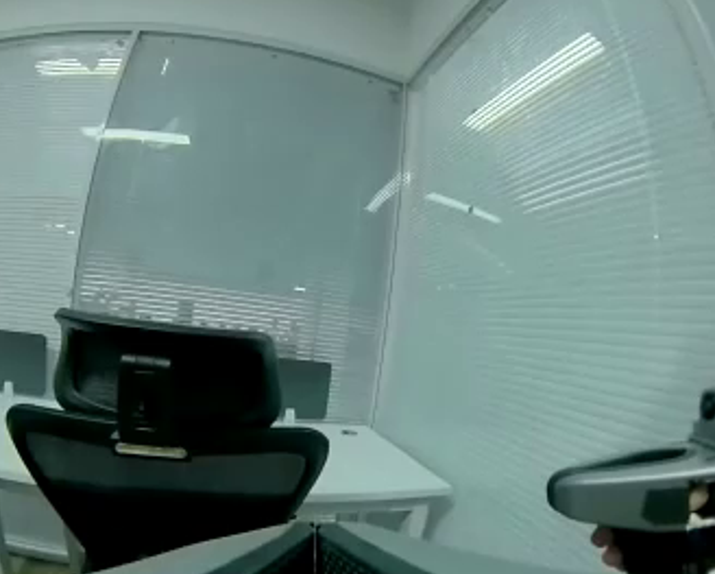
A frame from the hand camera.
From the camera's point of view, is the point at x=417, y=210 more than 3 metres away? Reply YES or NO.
NO
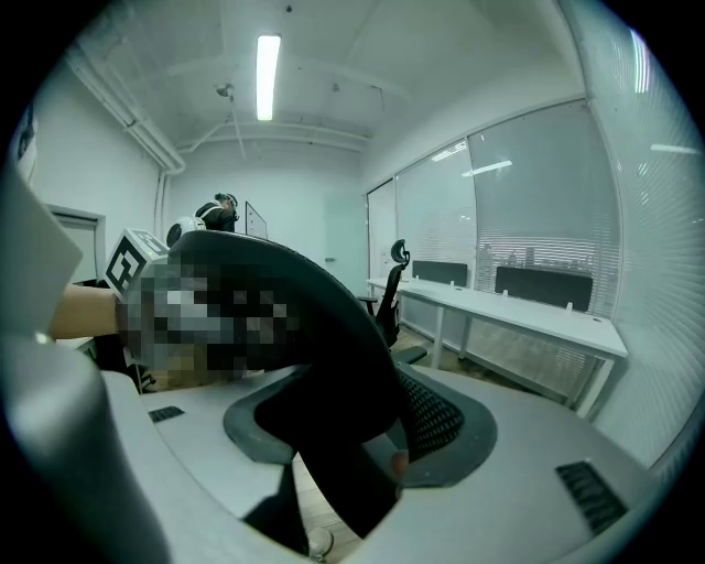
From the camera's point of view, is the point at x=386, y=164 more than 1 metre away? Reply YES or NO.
YES
